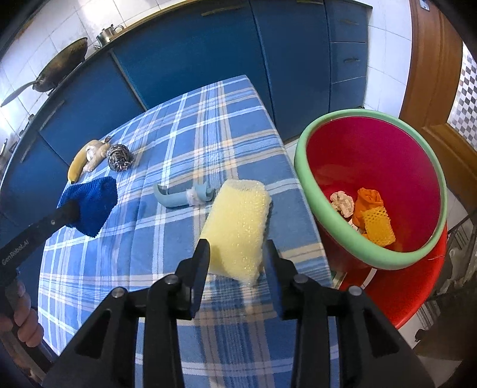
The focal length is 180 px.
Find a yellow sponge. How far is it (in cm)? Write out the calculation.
Location: (238, 221)
Endpoints: (203, 226), (264, 235)
Size in the image = √((264 − 203)² + (235 − 226)²) = 62 px
Real size ≈ 5.0 cm
Depth = focal length × real size / size in the image = 180 × 5.0 / 62 = 14.5 cm
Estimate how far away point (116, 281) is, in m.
0.157
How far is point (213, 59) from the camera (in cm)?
47.5
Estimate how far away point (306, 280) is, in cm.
7.4
